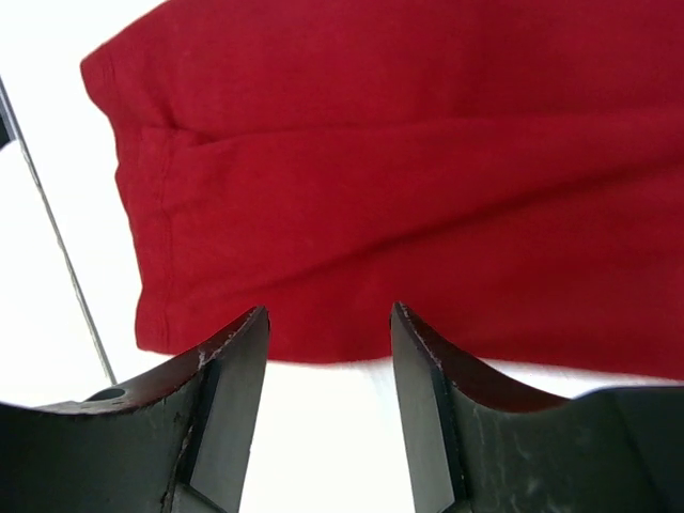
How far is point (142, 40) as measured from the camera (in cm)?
25.0

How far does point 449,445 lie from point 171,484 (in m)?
0.045

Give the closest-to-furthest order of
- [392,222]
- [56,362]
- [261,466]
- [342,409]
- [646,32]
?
1. [646,32]
2. [392,222]
3. [342,409]
4. [261,466]
5. [56,362]

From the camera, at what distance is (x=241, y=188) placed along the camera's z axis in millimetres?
235

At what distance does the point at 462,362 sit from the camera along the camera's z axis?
9.1 centimetres

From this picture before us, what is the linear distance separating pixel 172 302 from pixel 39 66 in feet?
0.671

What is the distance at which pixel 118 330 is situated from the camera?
308 mm

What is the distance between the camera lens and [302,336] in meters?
0.228

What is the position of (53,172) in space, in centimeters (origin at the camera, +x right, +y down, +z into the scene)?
(-21.8, -6.5, 31.3)

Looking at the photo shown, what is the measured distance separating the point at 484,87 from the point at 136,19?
8.39 inches

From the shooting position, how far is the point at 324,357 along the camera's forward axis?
0.225m

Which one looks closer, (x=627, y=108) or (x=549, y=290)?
(x=627, y=108)

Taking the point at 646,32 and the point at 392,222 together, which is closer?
the point at 646,32

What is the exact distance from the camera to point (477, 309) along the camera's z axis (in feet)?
0.616

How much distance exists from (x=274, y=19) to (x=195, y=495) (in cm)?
21.3

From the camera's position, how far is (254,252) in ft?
0.773

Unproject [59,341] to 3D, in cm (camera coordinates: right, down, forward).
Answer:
(-23.2, 6.7, 34.0)
